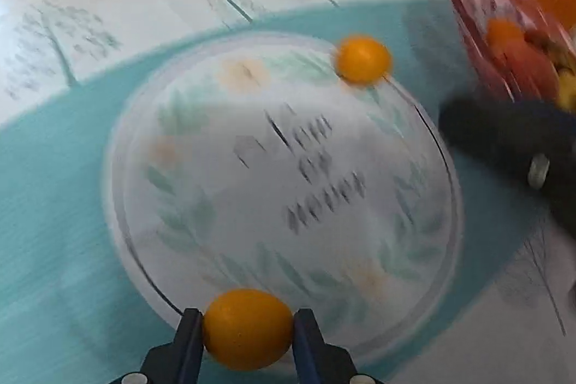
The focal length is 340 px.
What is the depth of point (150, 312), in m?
0.14
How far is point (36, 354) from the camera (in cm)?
13.3
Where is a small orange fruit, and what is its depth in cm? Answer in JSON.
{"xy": [247, 329], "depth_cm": 10.8}
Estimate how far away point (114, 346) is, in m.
0.14
